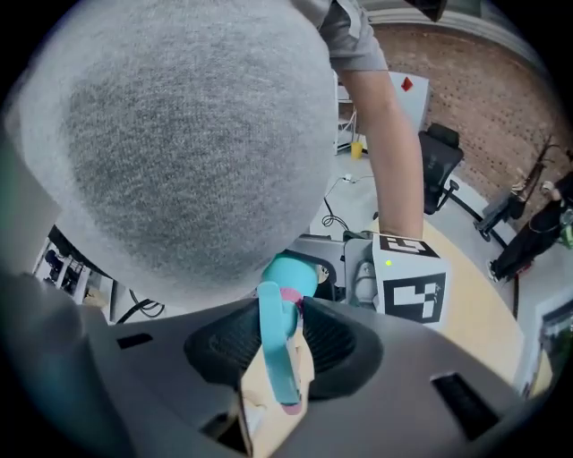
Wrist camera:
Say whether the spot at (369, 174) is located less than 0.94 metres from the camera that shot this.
nope
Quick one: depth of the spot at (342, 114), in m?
2.27 metres
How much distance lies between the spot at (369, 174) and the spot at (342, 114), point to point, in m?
1.57 metres
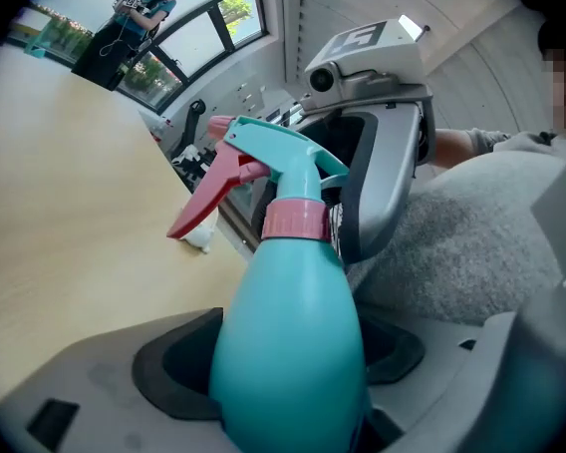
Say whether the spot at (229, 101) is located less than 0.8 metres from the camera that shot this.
nope
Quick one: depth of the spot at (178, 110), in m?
1.63 metres
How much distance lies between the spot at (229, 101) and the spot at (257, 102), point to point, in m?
0.58 metres
